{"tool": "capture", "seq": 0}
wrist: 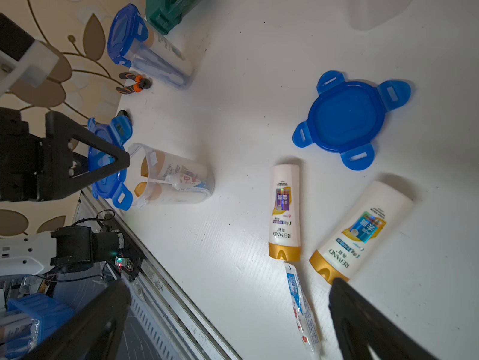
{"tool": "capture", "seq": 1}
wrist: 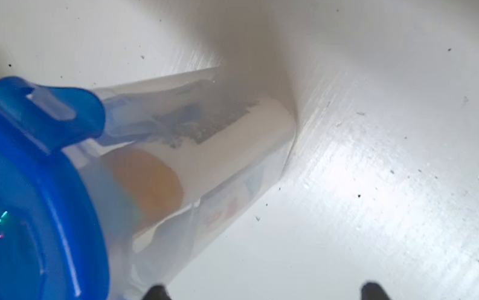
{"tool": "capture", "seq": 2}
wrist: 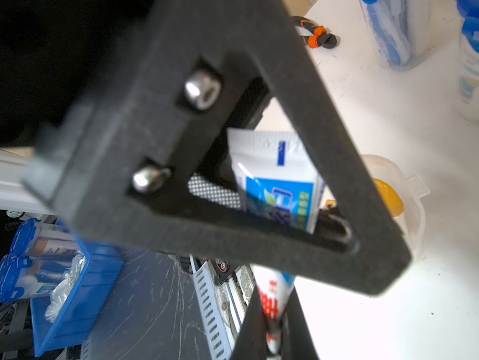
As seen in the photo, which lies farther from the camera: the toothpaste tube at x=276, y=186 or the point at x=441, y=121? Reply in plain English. As for the toothpaste tube at x=276, y=186 and the point at x=441, y=121, the farther away is the point at x=441, y=121.
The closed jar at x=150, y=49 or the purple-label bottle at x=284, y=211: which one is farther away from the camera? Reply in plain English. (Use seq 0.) For the closed jar at x=150, y=49 versus the purple-label bottle at x=284, y=211, the deeper object is the closed jar.
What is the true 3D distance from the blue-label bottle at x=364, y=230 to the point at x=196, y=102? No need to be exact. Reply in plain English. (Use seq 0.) Measured point to point, the blue-label bottle at x=364, y=230 and the point at x=196, y=102 are 35 cm apart.
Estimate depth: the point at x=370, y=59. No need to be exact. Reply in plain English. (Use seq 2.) The camera sees the point at x=370, y=59 at a depth of 32 cm.
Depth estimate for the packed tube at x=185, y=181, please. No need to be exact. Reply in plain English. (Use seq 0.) From the lens, the packed tube at x=185, y=181 is about 30 cm away.
